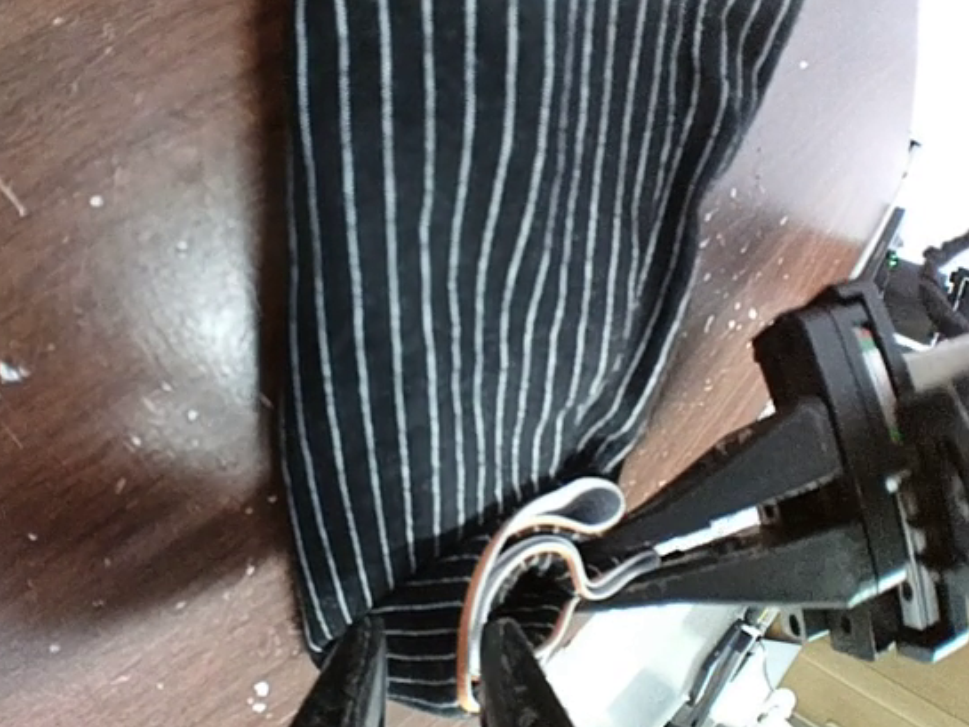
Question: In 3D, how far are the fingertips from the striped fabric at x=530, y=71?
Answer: 96 millimeters

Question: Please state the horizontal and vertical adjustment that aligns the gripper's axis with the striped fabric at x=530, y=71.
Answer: 14 millimeters to the right, 88 millimeters up

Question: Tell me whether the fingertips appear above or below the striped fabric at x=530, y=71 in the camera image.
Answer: below

